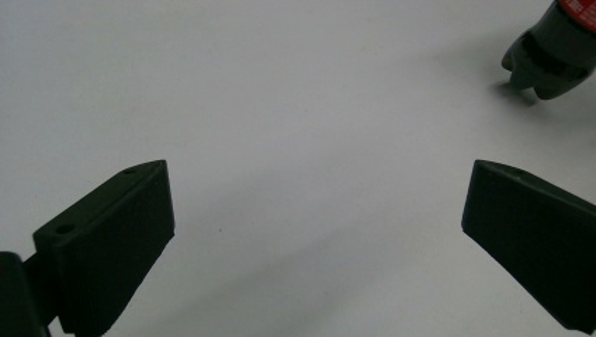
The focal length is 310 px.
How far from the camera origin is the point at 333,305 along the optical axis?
177 mm

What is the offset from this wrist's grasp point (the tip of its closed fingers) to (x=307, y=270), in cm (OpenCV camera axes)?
(-0.4, 6.0, 7.3)

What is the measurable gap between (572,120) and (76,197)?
16.47 inches

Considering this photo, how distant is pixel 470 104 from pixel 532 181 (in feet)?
0.767

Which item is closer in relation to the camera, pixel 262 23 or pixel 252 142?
pixel 252 142

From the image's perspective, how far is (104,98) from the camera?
22.5cm

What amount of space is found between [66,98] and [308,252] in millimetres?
205

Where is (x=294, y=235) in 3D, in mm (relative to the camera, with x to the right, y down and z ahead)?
(-2, 42, 195)

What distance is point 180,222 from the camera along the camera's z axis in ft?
0.618

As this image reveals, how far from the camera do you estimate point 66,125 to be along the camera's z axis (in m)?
0.210

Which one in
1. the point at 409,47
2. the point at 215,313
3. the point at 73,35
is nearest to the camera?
the point at 215,313

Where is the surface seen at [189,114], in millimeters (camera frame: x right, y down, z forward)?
(-82, -41, 229)

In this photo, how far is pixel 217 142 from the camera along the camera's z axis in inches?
8.67

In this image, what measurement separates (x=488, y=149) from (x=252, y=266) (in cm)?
21.4

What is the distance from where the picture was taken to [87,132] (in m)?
0.210

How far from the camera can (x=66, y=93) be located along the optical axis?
223mm

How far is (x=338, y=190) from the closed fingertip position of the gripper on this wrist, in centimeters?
10.6

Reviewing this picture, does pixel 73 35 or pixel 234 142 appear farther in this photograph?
pixel 73 35

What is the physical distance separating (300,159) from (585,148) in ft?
0.863

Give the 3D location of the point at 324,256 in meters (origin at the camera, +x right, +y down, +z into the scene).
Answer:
(0.016, 0.055, 0.191)

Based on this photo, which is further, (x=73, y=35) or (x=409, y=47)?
(x=409, y=47)

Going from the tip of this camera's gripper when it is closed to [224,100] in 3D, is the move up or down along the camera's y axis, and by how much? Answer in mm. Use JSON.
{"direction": "up", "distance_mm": 56}

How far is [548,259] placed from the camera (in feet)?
0.233

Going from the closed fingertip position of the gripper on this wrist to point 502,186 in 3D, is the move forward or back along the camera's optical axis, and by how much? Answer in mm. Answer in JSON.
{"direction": "back", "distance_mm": 29}

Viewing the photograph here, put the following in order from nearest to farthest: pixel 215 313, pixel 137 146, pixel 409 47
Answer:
pixel 215 313 < pixel 137 146 < pixel 409 47

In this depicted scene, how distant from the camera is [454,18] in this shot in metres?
0.349

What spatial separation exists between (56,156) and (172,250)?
0.103 meters
